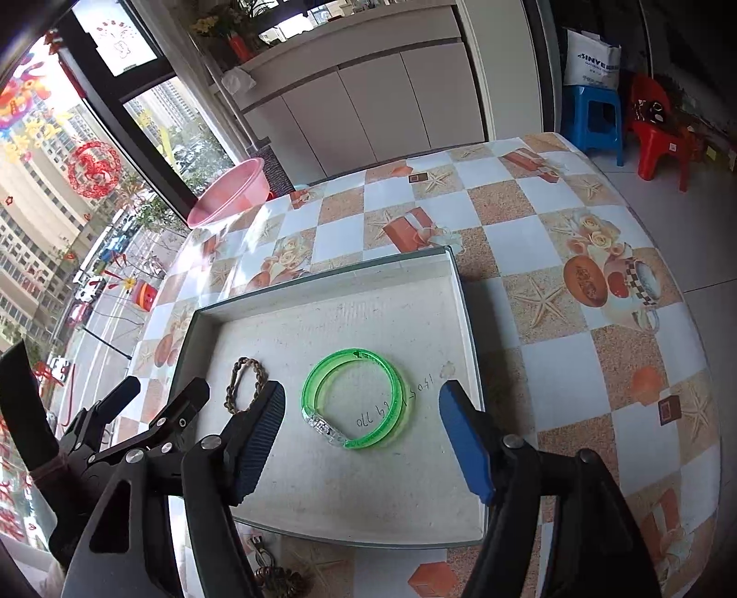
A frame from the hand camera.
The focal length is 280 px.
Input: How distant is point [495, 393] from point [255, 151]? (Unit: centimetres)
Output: It's about 142.1 centimetres.
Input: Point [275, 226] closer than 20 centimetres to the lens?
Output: no
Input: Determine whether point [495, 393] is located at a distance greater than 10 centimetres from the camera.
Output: yes
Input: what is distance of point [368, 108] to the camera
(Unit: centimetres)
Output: Somewhere near 106.3 centimetres.
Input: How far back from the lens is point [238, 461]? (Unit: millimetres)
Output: I'd say 71 millimetres.
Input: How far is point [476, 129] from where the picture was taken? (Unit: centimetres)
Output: Roughly 109.0 centimetres.
